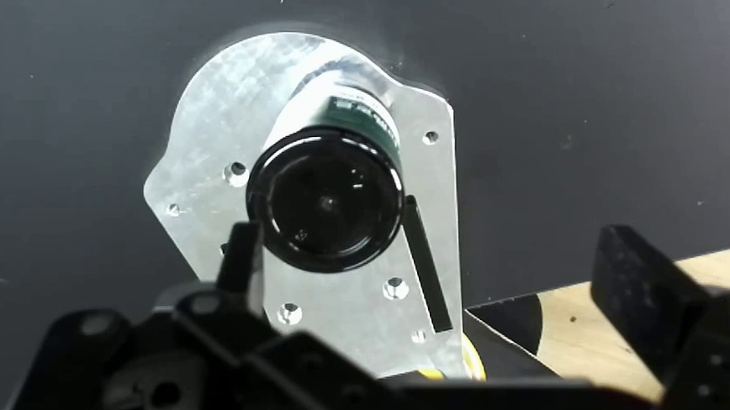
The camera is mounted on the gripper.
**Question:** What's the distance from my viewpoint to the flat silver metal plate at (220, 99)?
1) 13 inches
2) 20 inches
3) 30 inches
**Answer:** 1) 13 inches

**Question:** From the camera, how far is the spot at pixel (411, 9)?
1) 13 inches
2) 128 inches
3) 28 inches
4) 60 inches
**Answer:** 1) 13 inches

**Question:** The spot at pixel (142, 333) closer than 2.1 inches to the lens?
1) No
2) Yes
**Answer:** 1) No

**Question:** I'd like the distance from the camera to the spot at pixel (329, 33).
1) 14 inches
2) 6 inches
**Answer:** 1) 14 inches

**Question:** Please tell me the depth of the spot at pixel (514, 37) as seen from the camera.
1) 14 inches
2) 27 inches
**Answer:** 1) 14 inches

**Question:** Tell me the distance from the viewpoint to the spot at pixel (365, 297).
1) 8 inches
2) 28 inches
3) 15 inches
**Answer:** 3) 15 inches

